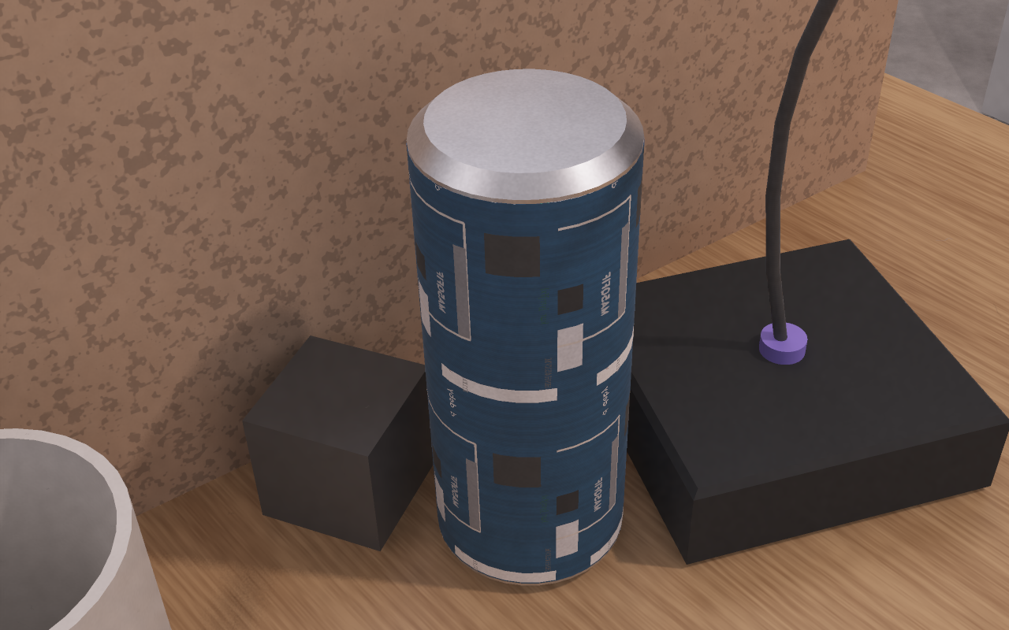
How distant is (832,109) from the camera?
0.46 metres

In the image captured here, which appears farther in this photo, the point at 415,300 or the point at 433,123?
the point at 415,300

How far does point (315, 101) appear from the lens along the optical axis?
0.33m

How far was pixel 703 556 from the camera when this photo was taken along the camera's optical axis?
1.130 feet

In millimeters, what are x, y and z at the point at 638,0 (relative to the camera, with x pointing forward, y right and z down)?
(376, 41, -95)

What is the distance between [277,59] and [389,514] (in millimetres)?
130

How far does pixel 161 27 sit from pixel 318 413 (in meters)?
0.11

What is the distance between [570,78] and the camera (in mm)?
289

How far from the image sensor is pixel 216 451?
1.216ft

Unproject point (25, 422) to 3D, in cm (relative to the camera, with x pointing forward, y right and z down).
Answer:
(32.5, -12.5, 2.8)

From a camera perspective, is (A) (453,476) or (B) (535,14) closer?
(A) (453,476)

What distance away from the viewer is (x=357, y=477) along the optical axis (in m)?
0.34

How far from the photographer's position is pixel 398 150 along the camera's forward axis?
351 mm

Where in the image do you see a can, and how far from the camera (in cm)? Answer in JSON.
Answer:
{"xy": [527, 315], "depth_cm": 27.7}

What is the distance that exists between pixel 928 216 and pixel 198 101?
29.1 centimetres

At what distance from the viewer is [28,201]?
0.962 ft

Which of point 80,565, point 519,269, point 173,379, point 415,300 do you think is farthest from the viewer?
point 415,300

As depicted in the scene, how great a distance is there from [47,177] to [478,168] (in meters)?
0.11
